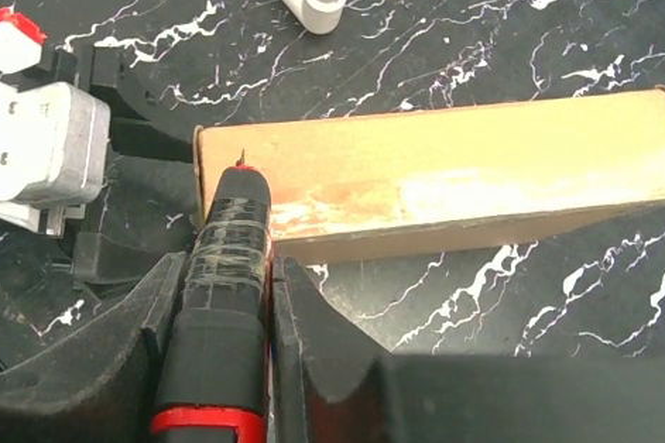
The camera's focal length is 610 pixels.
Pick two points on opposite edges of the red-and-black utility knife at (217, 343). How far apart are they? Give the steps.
Physical size ≈ 1.7 cm
Edges: (170, 342), (266, 345)
Size in the image = √((266 - 170)² + (345 - 342)²) = 96 px
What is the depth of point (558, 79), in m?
0.532
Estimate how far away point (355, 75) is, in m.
0.520
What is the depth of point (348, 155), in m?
0.308
